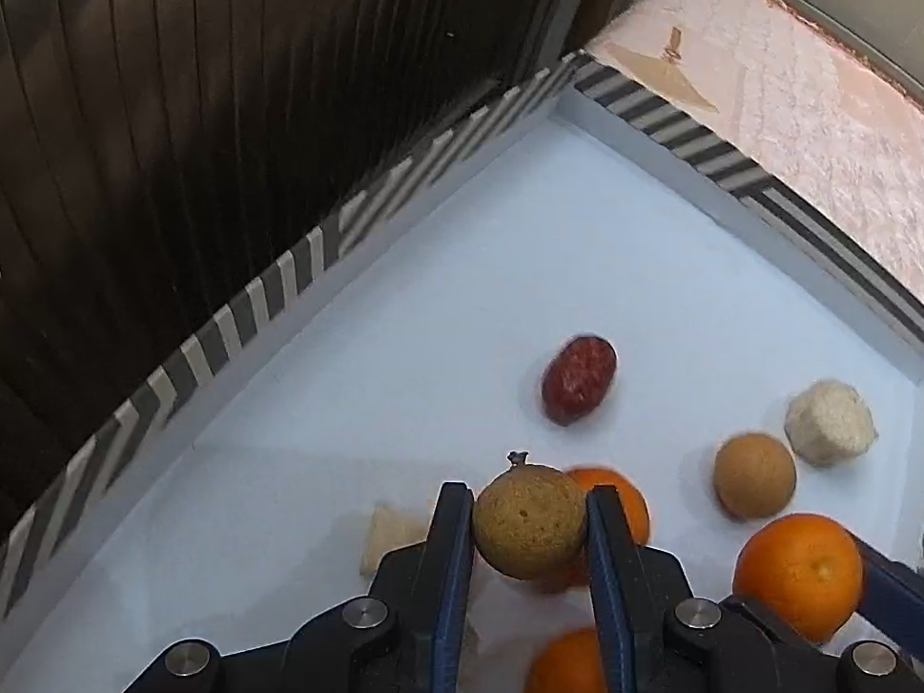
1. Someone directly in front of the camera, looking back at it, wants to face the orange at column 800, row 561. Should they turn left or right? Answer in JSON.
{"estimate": "left"}
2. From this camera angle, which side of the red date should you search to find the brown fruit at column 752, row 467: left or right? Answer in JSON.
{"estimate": "right"}
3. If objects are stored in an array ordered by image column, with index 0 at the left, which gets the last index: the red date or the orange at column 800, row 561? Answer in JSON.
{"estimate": "the orange"}
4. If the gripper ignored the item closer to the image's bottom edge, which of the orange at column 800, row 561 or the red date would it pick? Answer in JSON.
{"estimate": "the red date"}
